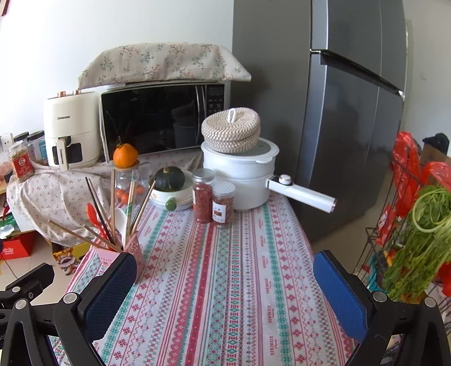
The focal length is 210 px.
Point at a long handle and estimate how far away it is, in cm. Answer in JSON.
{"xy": [317, 200], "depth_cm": 52.6}
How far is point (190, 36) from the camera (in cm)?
82.8
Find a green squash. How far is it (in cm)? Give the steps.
Location: (169, 178)
Edges: (151, 179), (185, 179)
Span in the image = 185 - 151 = 34 px
True span ≈ 10.6 cm
Depth = focal length * true span / span in the image = 210 * 10.6 / 34 = 65.5 cm
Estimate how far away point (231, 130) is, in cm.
51.6
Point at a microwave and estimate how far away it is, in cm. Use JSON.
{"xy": [157, 116], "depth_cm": 66.5}
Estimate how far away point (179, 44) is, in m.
0.559
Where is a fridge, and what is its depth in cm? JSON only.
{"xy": [326, 64], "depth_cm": 49.6}
